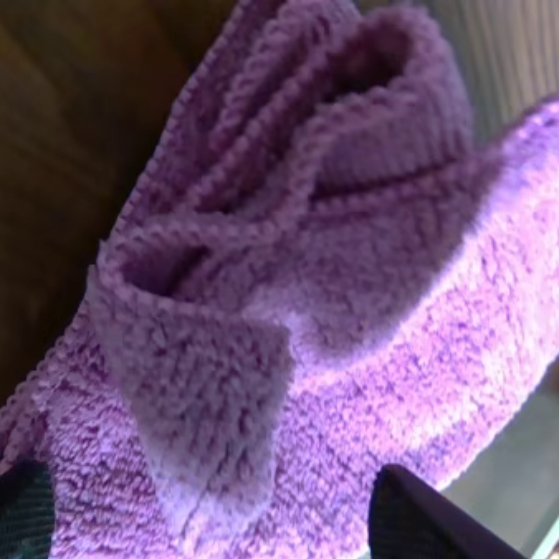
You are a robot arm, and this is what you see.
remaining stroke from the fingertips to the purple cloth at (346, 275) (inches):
0.7
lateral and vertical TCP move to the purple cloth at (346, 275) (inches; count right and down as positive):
1.0, -1.3
